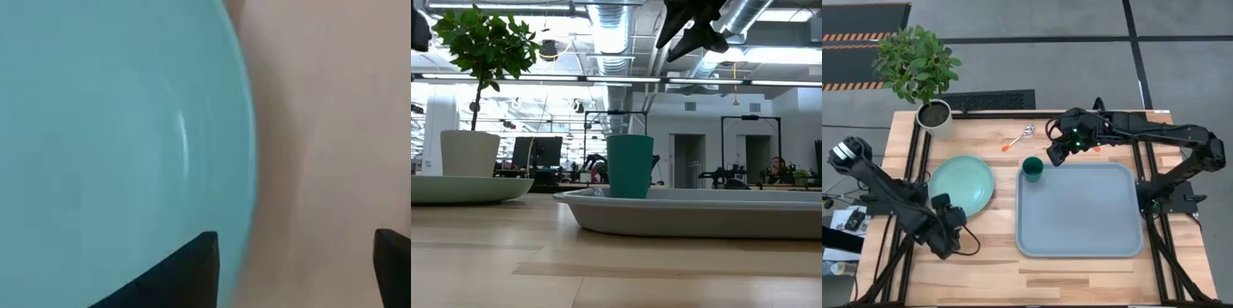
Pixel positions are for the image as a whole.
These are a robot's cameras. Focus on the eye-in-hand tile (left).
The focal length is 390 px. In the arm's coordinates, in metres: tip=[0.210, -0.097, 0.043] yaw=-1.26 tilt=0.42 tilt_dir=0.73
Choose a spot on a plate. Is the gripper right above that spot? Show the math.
Plate: at (38, 139)
Going straight down, the gripper lands at: (308, 229)
Error right in the image: about -0.128 m
Error up in the image: about 0.041 m
Image right, in the arm's axes = (cos(yaw), sin(yaw)) = (cos(-1.26), sin(-1.26)) = (0.306, -0.952)
Image up, in the arm's axes = (-sin(yaw), cos(yaw)) = (0.952, 0.306)
Move = error right * image right + error up * image up = -0.128 * (0.306, -0.952) + 0.041 * (0.952, 0.306) = (0.000, 0.134) m
Goal = tip + move = (0.210, -0.097) + (0.000, 0.134) = (0.210, 0.037) m
Distance to move = sqrt(0.000^2 + 0.134^2) = 0.134 m
Lined up (within 0.02 m)? 0.134 >= 0.02, so no
